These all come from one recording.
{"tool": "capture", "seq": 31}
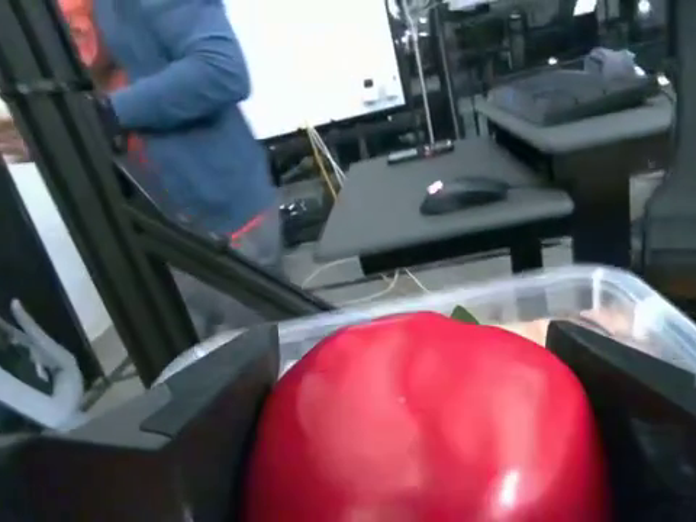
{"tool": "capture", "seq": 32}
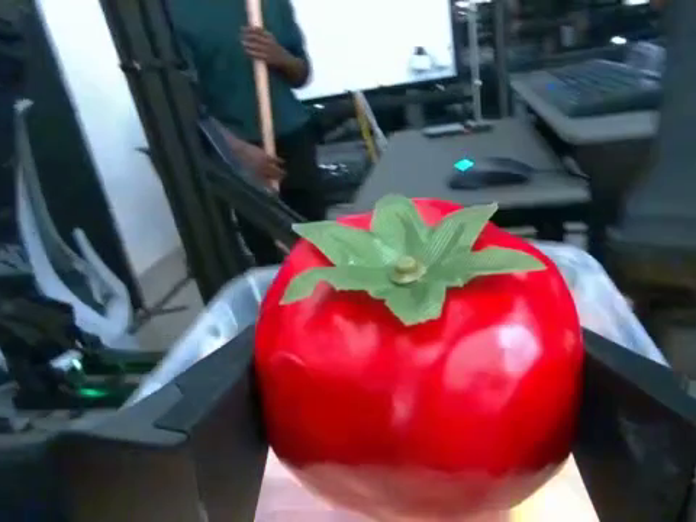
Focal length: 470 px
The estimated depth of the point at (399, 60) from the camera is 2.695 m.
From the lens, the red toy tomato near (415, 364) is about 0.075 m away.
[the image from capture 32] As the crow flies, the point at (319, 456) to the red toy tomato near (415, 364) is 0.025 m.
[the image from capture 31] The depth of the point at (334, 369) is 0.083 m.
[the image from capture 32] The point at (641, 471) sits 0.072 m from the camera.
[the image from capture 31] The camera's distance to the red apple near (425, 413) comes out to 0.073 m.
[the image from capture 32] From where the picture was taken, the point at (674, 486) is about 0.065 m away.
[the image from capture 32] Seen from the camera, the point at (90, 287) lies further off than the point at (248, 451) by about 1.251 m.
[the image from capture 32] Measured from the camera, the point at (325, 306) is 0.082 m away.
